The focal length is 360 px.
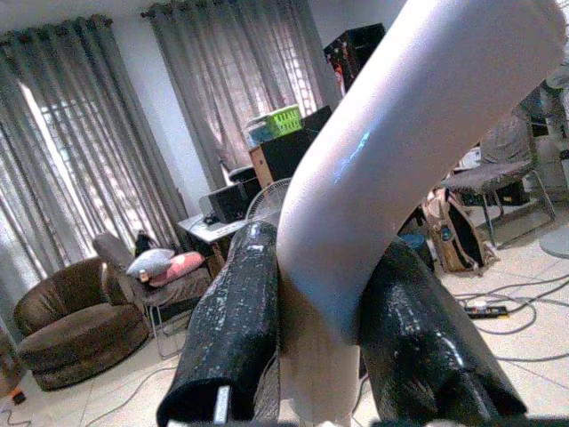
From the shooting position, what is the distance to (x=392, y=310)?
0.06m

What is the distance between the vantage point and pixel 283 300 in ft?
0.24

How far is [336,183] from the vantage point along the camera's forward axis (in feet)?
0.21

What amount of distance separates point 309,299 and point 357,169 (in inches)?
1.08

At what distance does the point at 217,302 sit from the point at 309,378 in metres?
0.04

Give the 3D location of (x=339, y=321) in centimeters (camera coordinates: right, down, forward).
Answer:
(1.1, 2.3, 7.4)

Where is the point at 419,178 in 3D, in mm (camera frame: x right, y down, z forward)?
(24, -6, 64)

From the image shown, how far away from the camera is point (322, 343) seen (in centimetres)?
7.8

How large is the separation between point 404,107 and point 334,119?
0.01 m

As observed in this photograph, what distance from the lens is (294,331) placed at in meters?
0.08

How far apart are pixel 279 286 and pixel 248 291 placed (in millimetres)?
12

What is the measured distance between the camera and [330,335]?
7.6 centimetres

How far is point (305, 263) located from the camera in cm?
6.9

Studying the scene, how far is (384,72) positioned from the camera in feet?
0.20

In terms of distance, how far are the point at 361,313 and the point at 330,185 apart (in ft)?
0.09

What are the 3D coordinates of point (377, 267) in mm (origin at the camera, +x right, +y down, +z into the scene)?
(19, 11, 71)

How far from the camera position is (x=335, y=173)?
64 mm
